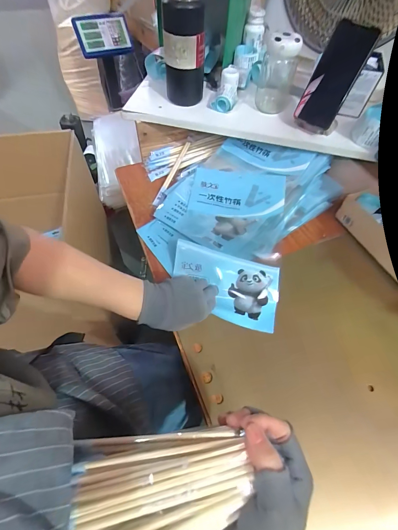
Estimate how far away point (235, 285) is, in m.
0.45
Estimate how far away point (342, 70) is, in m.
0.49
